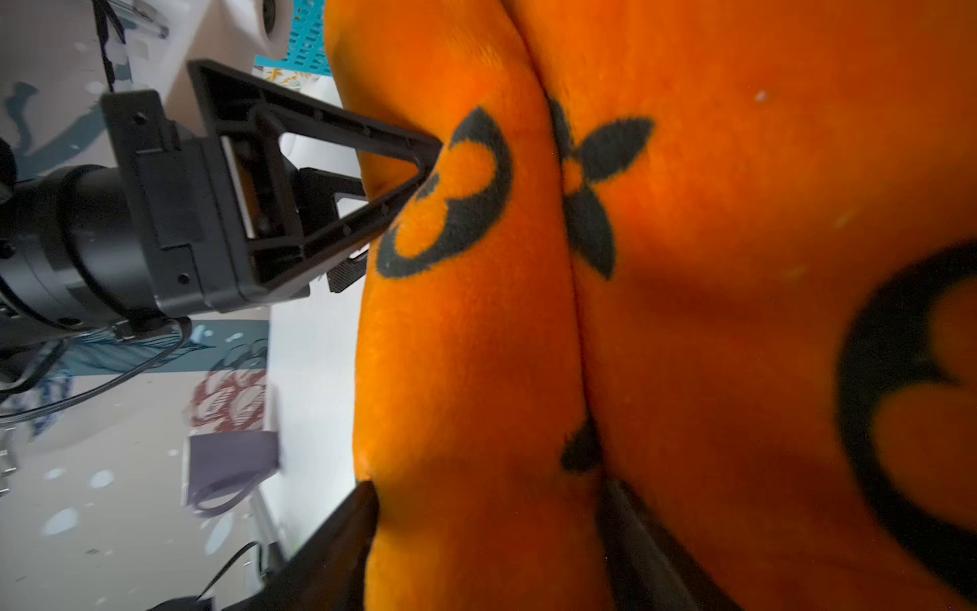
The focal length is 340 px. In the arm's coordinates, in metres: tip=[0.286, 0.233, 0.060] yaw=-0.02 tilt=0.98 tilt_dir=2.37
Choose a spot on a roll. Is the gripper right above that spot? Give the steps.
Roll: at (464, 344)
Spot straight below the gripper: (490, 498)
Error right in the image ≈ 0.001 m
Error up in the image ≈ 0.039 m
Image right, in the arm's axes = (cos(yaw), sin(yaw)) = (cos(-0.02), sin(-0.02)) = (1.000, -0.020)
Image up, in the arm's axes = (-sin(yaw), cos(yaw)) = (0.020, 1.000)
Move = error right × image right + error up × image up = 0.001 × (1.000, -0.020) + 0.039 × (0.020, 1.000) = (0.002, 0.039) m
Goal = tip + move = (0.286, 0.233) + (0.002, 0.039) = (0.288, 0.272) m
Length of the move = √(0.002² + 0.039²) = 0.039 m
Lined up (within 0.02 m)? 0.039 ≥ 0.02, so no
